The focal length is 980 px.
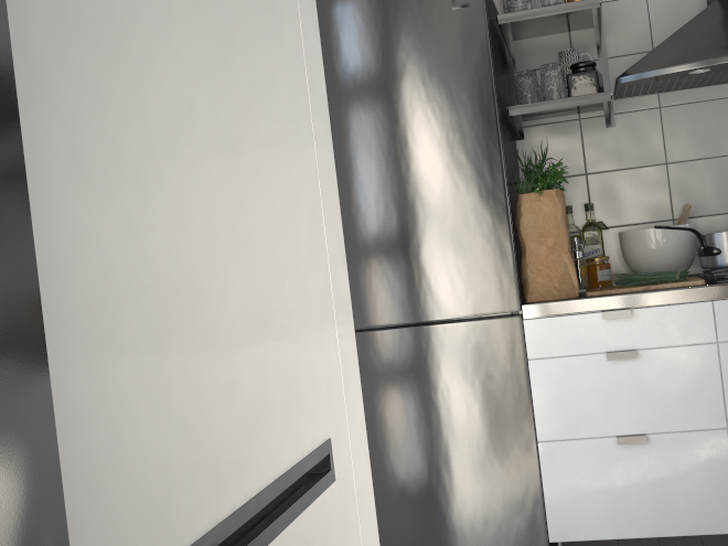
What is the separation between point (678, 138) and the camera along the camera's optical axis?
3306 mm

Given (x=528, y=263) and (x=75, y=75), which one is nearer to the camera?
(x=75, y=75)

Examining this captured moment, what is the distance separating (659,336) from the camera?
8.91 ft

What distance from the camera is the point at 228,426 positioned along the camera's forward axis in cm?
76

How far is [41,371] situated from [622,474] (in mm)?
2484

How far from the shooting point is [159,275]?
67 centimetres

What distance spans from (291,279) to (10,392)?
0.50 meters

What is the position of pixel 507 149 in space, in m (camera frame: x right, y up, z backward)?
(0.44, 0.38, -3.01)

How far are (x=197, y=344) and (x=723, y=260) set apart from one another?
255 cm

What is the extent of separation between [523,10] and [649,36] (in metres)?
0.58

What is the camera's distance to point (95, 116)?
1.97 feet

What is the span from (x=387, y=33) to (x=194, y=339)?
2255mm

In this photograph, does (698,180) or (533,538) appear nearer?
(533,538)

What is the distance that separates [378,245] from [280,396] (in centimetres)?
199

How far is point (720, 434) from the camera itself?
2.69 meters

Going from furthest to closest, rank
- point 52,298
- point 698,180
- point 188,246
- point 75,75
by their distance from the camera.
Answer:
point 698,180 > point 188,246 > point 75,75 > point 52,298

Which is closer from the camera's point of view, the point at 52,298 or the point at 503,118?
the point at 52,298

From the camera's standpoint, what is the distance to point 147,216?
0.66m

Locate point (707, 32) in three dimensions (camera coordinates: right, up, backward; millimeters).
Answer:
(1042, 729, -2951)

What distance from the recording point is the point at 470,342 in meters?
2.81

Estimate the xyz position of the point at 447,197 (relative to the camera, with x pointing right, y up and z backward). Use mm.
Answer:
(240, 216, -2814)

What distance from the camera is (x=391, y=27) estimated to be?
2.83m

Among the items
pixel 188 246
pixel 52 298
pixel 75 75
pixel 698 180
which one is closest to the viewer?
pixel 52 298
